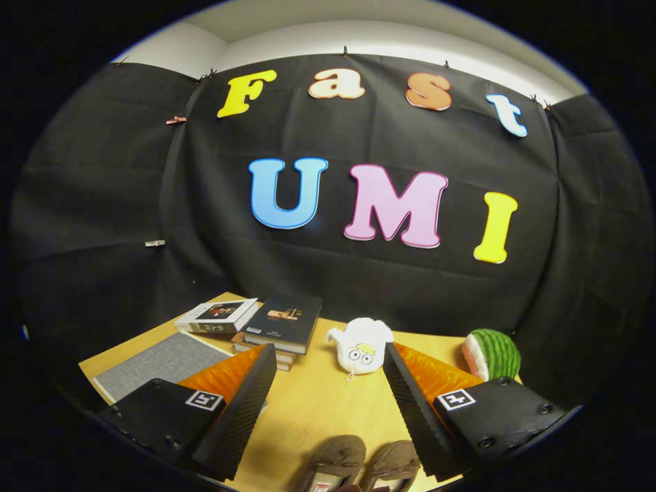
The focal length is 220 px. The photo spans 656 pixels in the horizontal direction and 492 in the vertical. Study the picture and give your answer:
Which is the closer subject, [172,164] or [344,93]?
[344,93]

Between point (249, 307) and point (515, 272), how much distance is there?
1047mm

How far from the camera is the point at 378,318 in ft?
2.797

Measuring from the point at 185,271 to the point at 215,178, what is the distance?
0.555m

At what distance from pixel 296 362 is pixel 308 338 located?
12.7cm

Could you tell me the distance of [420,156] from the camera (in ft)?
2.421

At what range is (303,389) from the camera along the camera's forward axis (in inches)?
16.81

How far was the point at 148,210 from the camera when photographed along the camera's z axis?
866mm

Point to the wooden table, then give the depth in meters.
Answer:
(316,404), 0.377 meters

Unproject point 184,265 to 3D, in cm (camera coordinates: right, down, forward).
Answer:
(-73.9, 10.6, 98.5)

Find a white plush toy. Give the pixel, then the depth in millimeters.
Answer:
(362, 346), 501 millimeters

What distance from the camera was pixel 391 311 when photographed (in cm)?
83.8

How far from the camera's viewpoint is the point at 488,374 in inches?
13.28

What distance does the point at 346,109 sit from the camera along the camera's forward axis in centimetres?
76.5

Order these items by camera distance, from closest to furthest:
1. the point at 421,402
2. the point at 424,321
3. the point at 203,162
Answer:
the point at 421,402, the point at 424,321, the point at 203,162

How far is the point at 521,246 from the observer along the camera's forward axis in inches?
27.10

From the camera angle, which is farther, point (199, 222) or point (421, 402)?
point (199, 222)

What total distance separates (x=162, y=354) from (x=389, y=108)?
3.709 ft

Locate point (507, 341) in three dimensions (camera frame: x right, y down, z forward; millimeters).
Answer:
(466, 280, 390)

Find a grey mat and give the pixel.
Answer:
(161, 363)

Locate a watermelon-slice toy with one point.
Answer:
(493, 354)
